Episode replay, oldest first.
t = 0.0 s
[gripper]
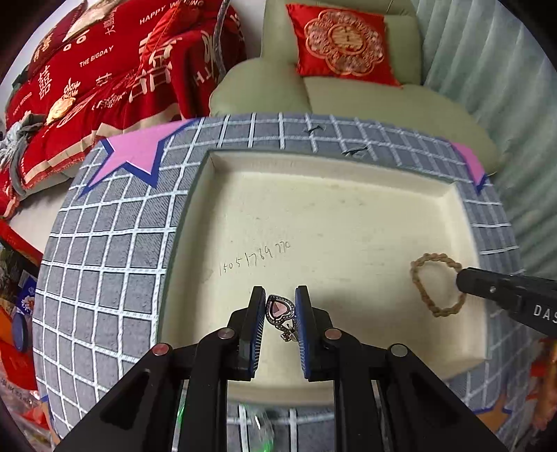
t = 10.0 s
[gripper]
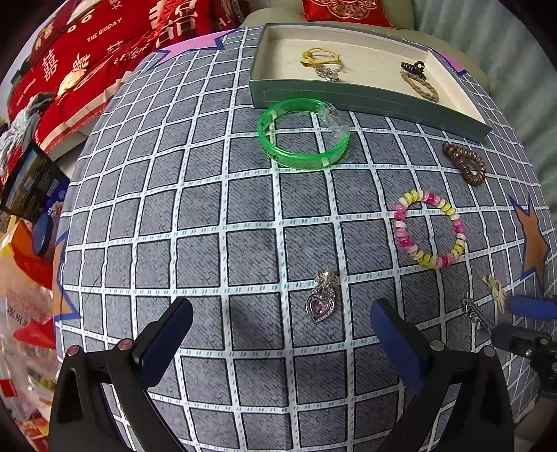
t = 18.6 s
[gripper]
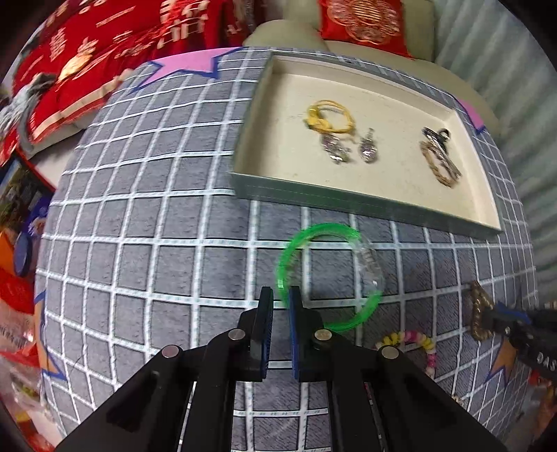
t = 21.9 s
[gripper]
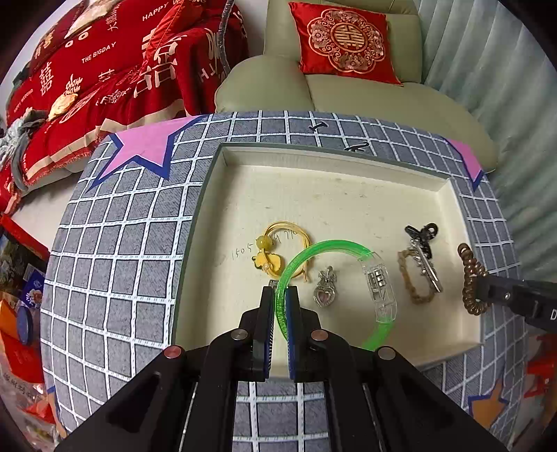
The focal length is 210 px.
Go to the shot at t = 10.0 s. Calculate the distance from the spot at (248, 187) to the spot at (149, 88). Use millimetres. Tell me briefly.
About 258 mm apart.
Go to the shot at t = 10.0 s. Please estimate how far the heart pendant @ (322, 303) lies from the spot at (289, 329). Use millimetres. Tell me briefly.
~27 mm
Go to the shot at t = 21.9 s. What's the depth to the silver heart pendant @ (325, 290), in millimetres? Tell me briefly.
I'd estimate 175 mm.
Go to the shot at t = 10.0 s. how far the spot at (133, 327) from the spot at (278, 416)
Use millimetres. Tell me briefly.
About 125 mm apart.
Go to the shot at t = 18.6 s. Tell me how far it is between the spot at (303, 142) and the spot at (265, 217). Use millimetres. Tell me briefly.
I'd say 87 mm.
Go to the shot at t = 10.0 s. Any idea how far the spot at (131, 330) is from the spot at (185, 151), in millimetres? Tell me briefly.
Best guess: 159 mm.
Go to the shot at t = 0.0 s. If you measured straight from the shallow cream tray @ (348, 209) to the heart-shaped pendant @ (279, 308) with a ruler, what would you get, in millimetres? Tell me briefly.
Estimated: 127 mm.
